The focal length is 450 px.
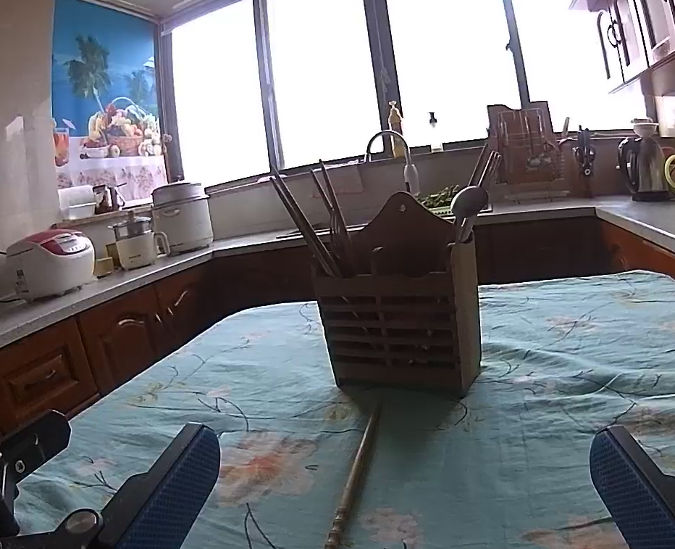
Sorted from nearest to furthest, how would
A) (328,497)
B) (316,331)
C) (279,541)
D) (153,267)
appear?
(279,541), (328,497), (316,331), (153,267)

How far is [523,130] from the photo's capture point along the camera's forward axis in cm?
159.7

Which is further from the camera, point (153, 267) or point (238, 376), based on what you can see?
point (153, 267)

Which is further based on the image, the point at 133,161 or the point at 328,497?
the point at 133,161

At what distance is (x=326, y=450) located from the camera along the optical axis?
0.323 meters

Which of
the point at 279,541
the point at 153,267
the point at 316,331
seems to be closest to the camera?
the point at 279,541

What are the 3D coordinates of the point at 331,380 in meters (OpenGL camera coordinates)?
(-0.008, -0.108, -0.451)

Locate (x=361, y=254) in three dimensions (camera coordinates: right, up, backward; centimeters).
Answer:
(2.3, 1.9, -44.3)

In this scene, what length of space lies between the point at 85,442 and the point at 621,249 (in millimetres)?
1177

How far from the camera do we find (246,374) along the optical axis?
0.501 metres

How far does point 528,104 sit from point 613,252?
0.884m

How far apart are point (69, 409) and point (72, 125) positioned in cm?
126.7

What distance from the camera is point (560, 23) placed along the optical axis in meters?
1.676

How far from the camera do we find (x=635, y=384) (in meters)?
0.302

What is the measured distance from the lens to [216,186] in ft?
7.403

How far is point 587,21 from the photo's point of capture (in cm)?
160.6

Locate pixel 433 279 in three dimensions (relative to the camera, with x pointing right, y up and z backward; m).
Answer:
(0.078, -0.004, -0.357)

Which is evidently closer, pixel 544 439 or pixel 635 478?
pixel 635 478

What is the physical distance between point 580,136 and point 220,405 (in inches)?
66.15

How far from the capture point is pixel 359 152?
209.1 centimetres

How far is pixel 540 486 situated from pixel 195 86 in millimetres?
2503

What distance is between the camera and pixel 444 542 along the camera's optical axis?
0.205 m

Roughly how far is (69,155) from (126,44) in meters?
0.720
